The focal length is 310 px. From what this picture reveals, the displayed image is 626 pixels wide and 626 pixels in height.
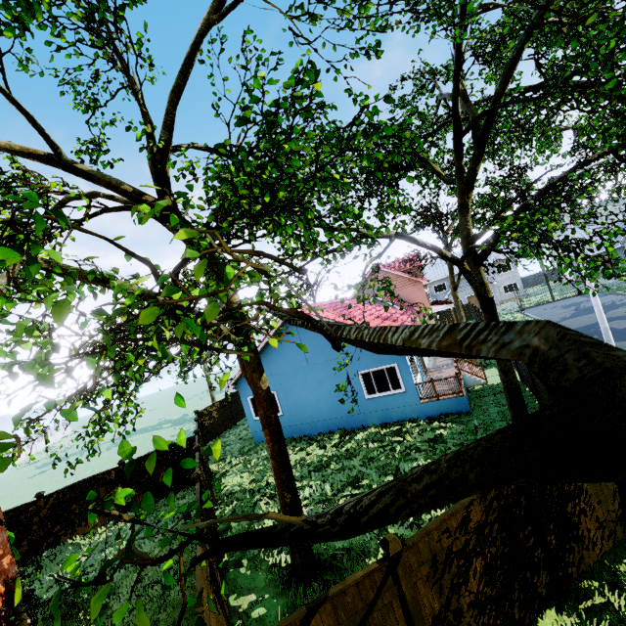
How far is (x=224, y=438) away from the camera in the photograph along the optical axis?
21500 mm

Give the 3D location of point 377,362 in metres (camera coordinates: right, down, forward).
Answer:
(3.14, 2.42, 15.34)

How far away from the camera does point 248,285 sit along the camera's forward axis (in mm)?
2896

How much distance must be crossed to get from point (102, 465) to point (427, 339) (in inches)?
1279

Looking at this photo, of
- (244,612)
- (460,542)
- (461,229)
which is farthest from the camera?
(461,229)

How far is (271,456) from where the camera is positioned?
7.57m

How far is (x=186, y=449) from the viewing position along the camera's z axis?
50.5 feet

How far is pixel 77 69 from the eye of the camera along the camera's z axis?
6.09 meters

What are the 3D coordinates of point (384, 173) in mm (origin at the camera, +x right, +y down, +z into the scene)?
(2575, -4992, 11211)

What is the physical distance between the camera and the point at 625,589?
5535mm

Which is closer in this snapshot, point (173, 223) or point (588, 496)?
point (173, 223)

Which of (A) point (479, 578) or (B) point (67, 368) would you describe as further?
(A) point (479, 578)

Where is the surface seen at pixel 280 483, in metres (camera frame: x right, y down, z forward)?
(-0.79, 4.10, 7.51)

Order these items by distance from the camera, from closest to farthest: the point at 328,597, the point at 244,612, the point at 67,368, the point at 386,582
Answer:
the point at 67,368 → the point at 328,597 → the point at 386,582 → the point at 244,612

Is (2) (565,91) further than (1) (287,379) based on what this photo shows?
No

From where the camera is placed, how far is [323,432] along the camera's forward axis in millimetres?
16828

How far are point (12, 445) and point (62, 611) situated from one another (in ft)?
40.4

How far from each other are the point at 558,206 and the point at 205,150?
963cm

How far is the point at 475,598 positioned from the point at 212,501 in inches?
411

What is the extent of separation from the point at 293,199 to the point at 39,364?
11.1 feet

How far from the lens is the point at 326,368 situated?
1639 cm

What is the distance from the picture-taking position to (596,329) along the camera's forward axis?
824 inches

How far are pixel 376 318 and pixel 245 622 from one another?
1403cm
